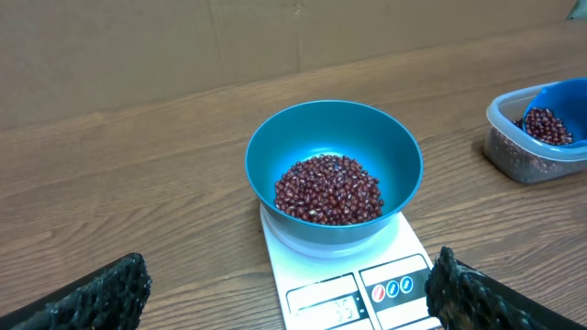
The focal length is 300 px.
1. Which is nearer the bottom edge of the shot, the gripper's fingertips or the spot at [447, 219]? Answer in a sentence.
The gripper's fingertips are nearer the bottom of the shot than the spot at [447, 219].
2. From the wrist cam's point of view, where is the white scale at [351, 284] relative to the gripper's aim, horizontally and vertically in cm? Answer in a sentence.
Translate 5.5 centimetres to the right and 15.3 centimetres down.
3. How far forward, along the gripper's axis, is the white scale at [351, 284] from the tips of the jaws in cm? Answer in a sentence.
I'd say 13.3 centimetres.
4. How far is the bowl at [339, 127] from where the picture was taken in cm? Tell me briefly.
Around 35.8 centimetres.
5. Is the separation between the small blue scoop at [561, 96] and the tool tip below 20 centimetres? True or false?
false
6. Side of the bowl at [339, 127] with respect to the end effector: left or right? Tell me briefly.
Going by the photo, right.
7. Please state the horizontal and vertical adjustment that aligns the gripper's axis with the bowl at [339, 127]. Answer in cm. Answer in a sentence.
The alignment correction needed for the bowl at [339, 127] in gripper coordinates is 5.5 centimetres to the right and 4.5 centimetres down.
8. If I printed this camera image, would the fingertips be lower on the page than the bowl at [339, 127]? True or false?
True.
